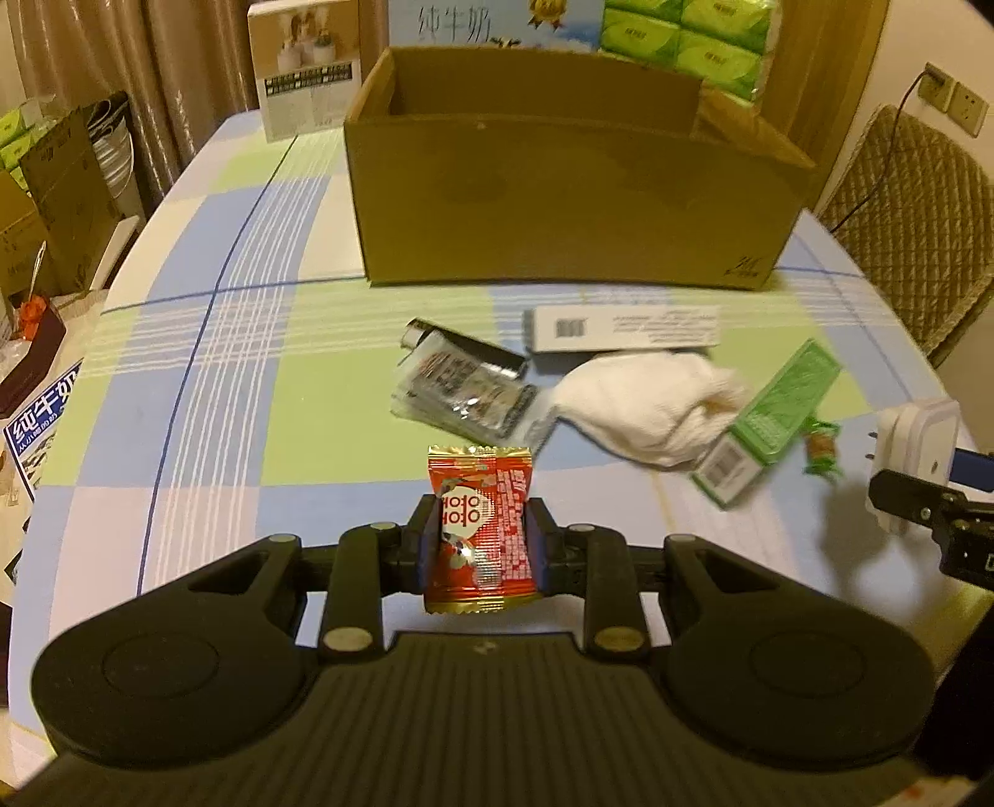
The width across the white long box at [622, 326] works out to 3 cm.
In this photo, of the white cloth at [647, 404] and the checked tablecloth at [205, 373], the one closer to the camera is the white cloth.
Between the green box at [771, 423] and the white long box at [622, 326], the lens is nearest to the green box.
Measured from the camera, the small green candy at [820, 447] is 25 cm away.
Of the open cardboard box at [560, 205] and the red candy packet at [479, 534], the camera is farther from the open cardboard box.
